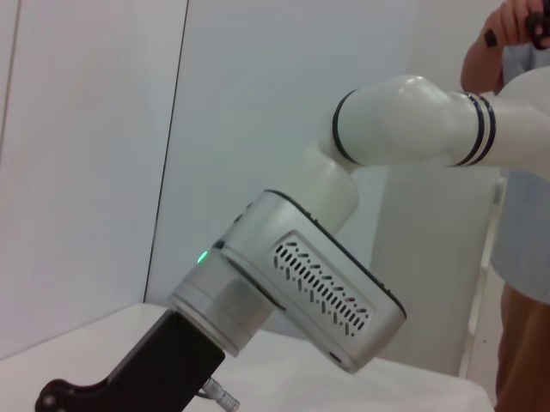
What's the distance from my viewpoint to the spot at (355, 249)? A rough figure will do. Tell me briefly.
The spot at (355, 249) has a depth from the camera of 905 mm.
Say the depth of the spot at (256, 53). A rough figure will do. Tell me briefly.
Along the camera's viewing axis, the spot at (256, 53) is 907 mm out.
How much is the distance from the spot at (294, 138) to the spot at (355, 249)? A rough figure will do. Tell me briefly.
The estimated distance from the spot at (355, 249) to the spot at (294, 138) is 219 mm.
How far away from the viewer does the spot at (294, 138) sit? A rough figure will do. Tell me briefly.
Relative to the camera, the spot at (294, 138) sits at a depth of 905 mm.
